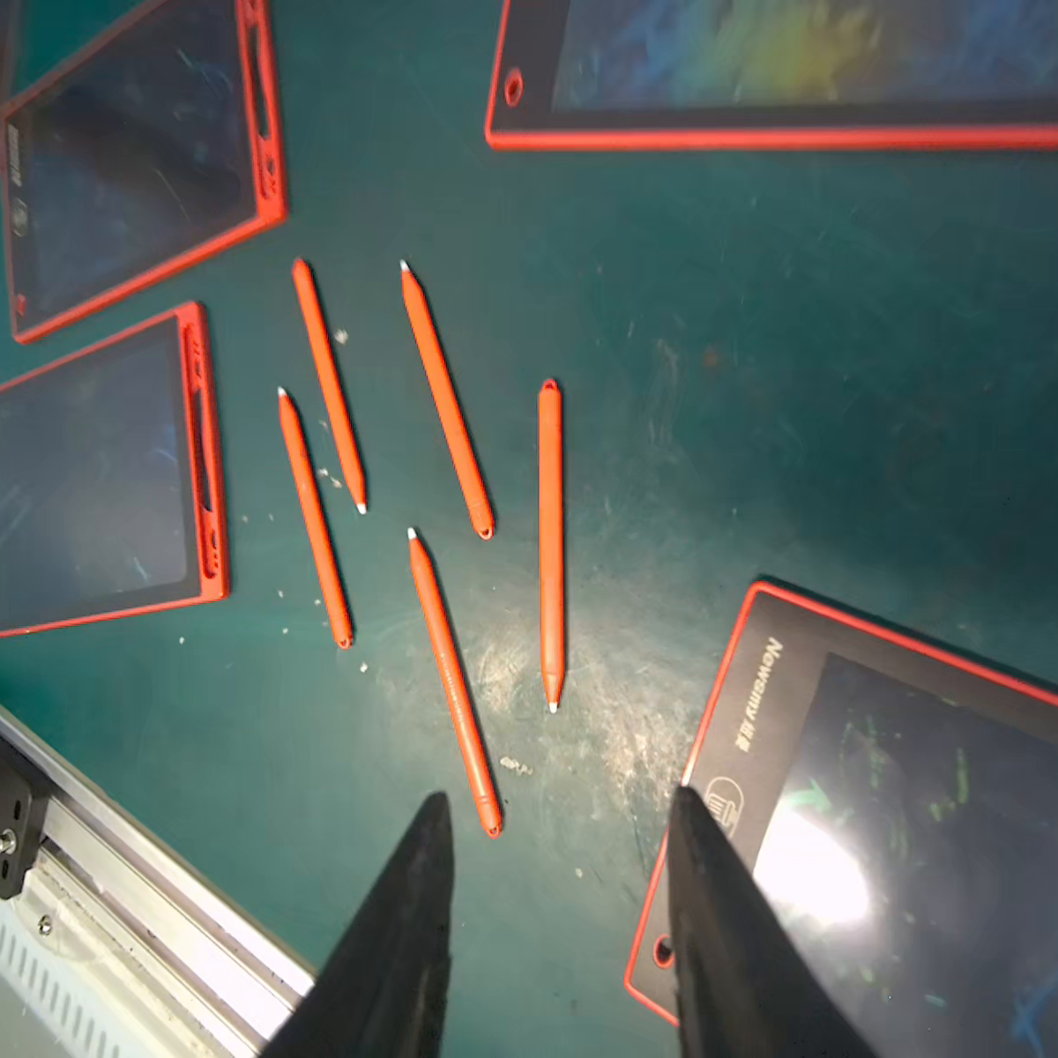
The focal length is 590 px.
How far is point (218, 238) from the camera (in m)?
0.30
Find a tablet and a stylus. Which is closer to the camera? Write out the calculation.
Tablet: pixel (91, 465), depth ≈ 33.5 cm
Stylus: pixel (450, 666), depth ≈ 24.3 cm
Compare the depths: 24.3 < 33.5
Closer to the camera: stylus
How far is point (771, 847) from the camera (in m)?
0.20
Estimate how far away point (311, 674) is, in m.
0.27
